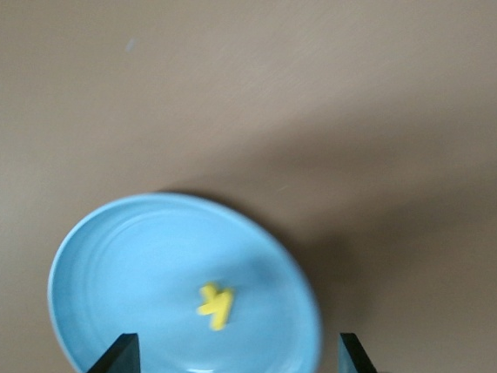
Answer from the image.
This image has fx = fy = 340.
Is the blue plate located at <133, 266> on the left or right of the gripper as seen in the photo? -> left
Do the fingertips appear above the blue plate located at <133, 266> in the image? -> no
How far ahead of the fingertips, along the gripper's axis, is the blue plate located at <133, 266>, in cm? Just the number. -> 8.5
